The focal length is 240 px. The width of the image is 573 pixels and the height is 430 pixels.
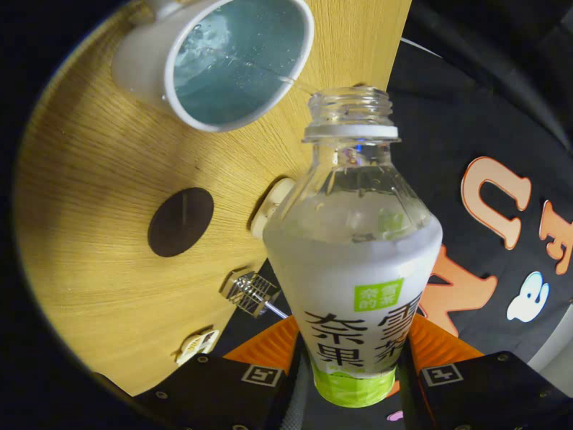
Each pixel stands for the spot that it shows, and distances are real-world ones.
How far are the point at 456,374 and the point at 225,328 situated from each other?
0.741 metres

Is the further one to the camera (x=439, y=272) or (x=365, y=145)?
(x=439, y=272)

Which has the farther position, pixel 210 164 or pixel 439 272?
pixel 439 272

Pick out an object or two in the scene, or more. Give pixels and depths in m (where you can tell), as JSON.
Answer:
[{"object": "bottle", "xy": [352, 259], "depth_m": 0.059}, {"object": "cup", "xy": [217, 57]}, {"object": "wooden table", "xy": [98, 158]}]

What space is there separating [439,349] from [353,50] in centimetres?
45.7

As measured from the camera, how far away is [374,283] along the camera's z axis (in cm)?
6.0

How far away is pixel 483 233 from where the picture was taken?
51.4 centimetres

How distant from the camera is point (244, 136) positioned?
11.06 inches

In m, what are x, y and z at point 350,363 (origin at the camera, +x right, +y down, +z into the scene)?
(0.023, 0.080, 0.087)

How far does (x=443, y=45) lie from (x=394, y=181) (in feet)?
3.012

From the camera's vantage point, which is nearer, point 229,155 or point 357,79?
point 229,155

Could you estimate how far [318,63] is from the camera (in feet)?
0.907

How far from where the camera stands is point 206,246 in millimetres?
350

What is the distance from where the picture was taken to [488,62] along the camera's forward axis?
0.407 meters

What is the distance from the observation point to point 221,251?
394 millimetres

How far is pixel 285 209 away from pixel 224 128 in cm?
5.6

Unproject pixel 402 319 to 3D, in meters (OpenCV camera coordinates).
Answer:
(0.040, 0.046, 0.072)

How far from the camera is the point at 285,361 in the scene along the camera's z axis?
86 millimetres
